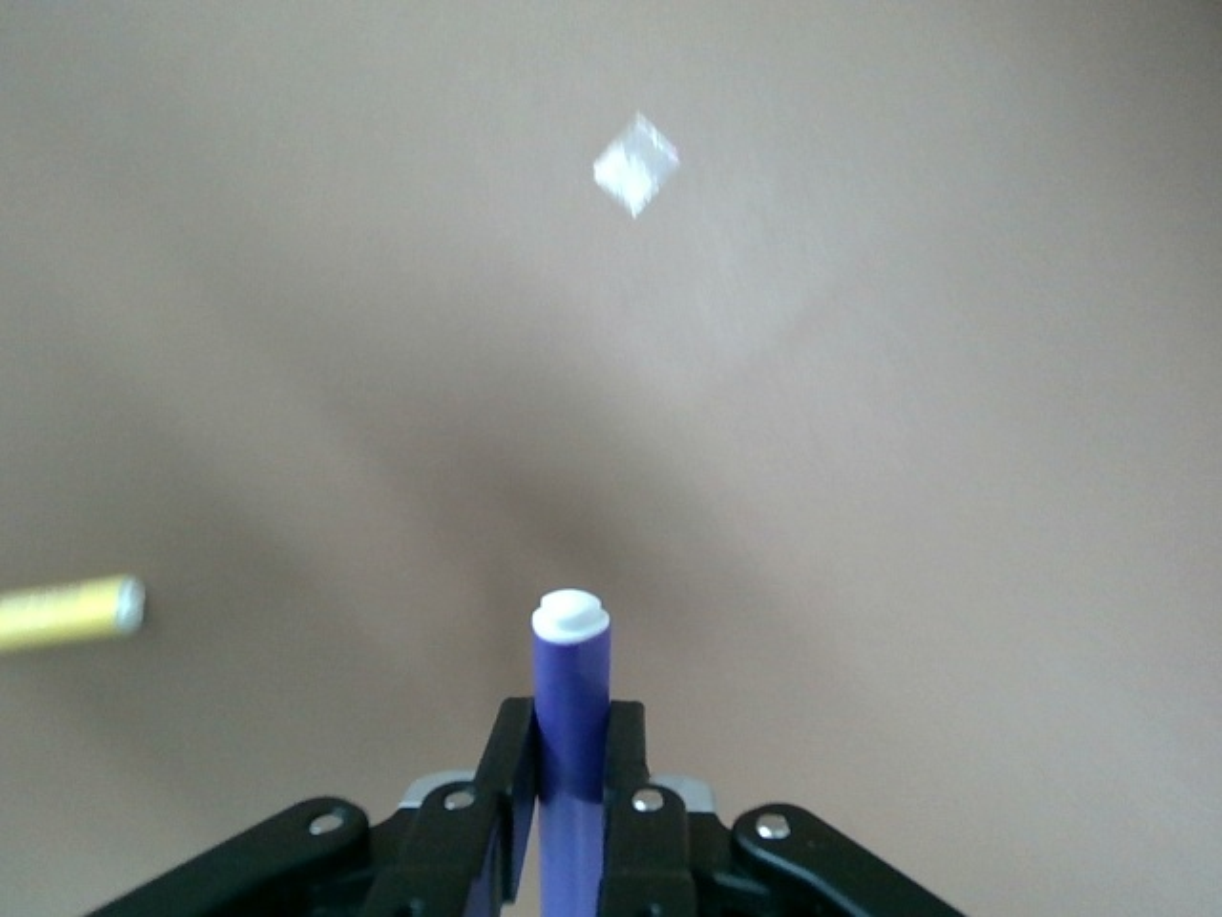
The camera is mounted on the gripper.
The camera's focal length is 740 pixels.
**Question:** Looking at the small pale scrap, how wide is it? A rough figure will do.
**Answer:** Approx. 32 mm

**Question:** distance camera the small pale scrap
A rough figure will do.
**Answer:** Approx. 306 mm

